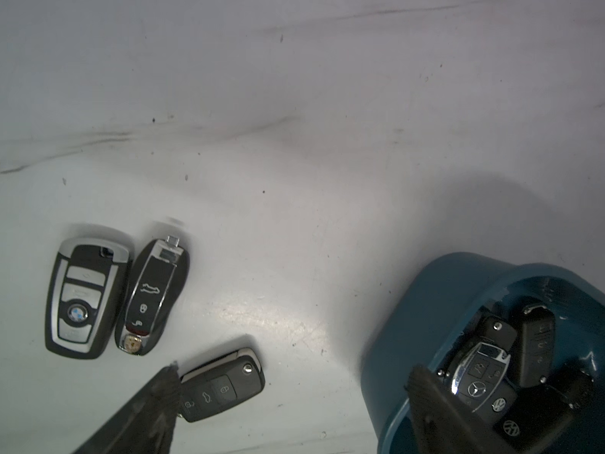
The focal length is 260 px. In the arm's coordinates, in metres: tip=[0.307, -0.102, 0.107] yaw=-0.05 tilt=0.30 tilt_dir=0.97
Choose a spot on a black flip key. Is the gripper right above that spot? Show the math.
Black flip key: pixel (221, 385)
Spot straight below the gripper: (263, 274)
Error right in the image ≈ -0.033 m
Error up in the image ≈ -0.071 m
Image right, in the arm's axes = (cos(yaw), sin(yaw)) = (cos(-0.05), sin(-0.05)) = (0.999, -0.050)
Image up, in the arm's axes = (-sin(yaw), cos(yaw)) = (0.050, 0.999)
Move = error right * image right + error up * image up = -0.033 * (0.999, -0.050) + (-0.071) * (0.050, 0.999) = (-0.037, -0.069) m
Target = tip + move = (0.307, -0.102) + (-0.037, -0.069) = (0.270, -0.171) m
Length of the move = sqrt((-0.037)^2 + (-0.069)^2) = 0.078 m
Lined up (within 0.02 m)? 0.078 >= 0.02, so no
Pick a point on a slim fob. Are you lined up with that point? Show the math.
Slim fob: pixel (153, 298)
Spot straight below the gripper: (263, 274)
Error right in the image ≈ -0.071 m
Error up in the image ≈ -0.004 m
Image right, in the arm's axes = (cos(yaw), sin(yaw)) = (cos(-0.05), sin(-0.05)) = (0.999, -0.050)
Image up, in the arm's axes = (-sin(yaw), cos(yaw)) = (0.050, 0.999)
Move = error right * image right + error up * image up = -0.071 * (0.999, -0.050) + (-0.004) * (0.050, 0.999) = (-0.071, 0.000) m
Target = tip + move = (0.307, -0.102) + (-0.071, 0.000) = (0.236, -0.102) m
Length of the move = sqrt((-0.071)^2 + 0.000^2) = 0.071 m
Lined up (within 0.02 m)? 0.071 >= 0.02, so no
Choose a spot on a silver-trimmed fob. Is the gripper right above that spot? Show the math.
Silver-trimmed fob: pixel (85, 298)
Spot straight below the gripper: (263, 274)
Error right in the image ≈ -0.111 m
Error up in the image ≈ -0.003 m
Image right, in the arm's axes = (cos(yaw), sin(yaw)) = (cos(-0.05), sin(-0.05)) = (0.999, -0.050)
Image up, in the arm's axes = (-sin(yaw), cos(yaw)) = (0.050, 0.999)
Move = error right * image right + error up * image up = -0.111 * (0.999, -0.050) + (-0.003) * (0.050, 0.999) = (-0.111, 0.003) m
Target = tip + move = (0.307, -0.102) + (-0.111, 0.003) = (0.196, -0.099) m
Length of the move = sqrt((-0.111)^2 + 0.003^2) = 0.111 m
Lined up (within 0.02 m)? 0.111 >= 0.02, so no
